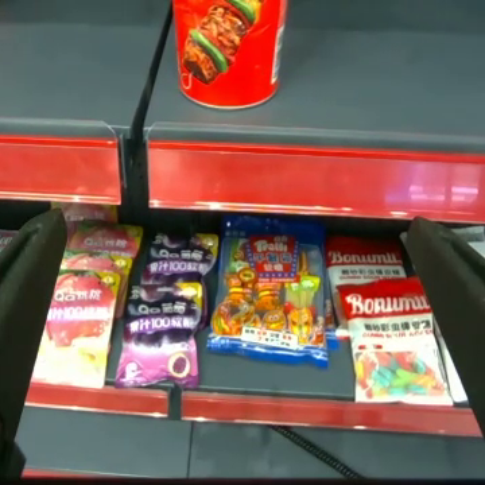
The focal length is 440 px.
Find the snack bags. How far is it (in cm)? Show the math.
Location: (263, 291)
Opposite edges: (218, 282), (324, 295)
Apparent size = sqrt((324 - 218)^2 + (295 - 282)^2) = 107 px
Physical size ≈ 15.1 cm
Depth = focal length * physical size / apparent size = 440 * 15.1 / 107 = 62.1 cm
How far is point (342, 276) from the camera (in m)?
0.654
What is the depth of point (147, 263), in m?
0.683
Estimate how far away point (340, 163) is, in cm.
25.0
